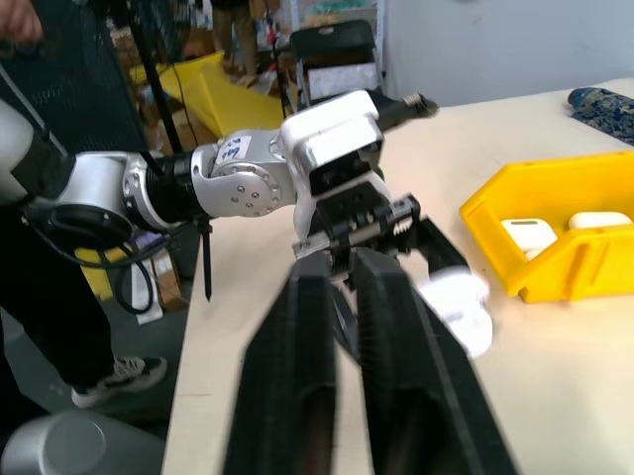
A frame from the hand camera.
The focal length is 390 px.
### Along the viewing direction, how far away is pixel (604, 274) (mm)?
309 millimeters

### Depth comparison between pixel (261, 157) and pixel (445, 330): which is farther?
pixel (261, 157)

### How far into the scene is pixel (424, 330), counting from the camera (mm)?
68 millimeters

### How far would I have to move to get from pixel (445, 330) to pixel (424, 330) in a straight line (mm)?
4 millimeters

### is pixel (184, 399) more distant from the lens than pixel (374, 208)
Yes or no?
yes

